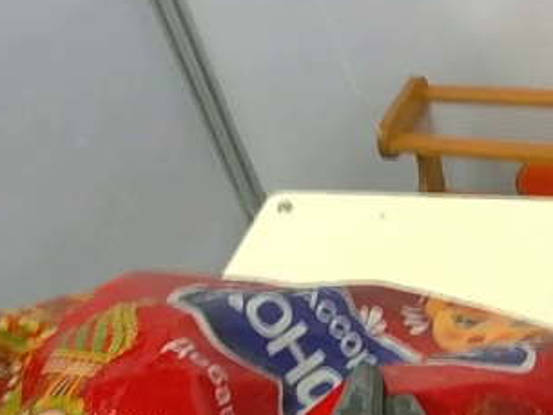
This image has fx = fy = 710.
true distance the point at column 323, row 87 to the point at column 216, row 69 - 16.5 centimetres.
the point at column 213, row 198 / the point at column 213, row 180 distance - 2.6 centimetres.
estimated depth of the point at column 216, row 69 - 98.8 centimetres.
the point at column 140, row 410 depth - 17.0 centimetres.
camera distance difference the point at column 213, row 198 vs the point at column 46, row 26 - 23.2 centimetres.
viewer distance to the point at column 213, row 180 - 105.2 centimetres.
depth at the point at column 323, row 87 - 89.7 centimetres.
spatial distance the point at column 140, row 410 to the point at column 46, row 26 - 72.6 centimetres.
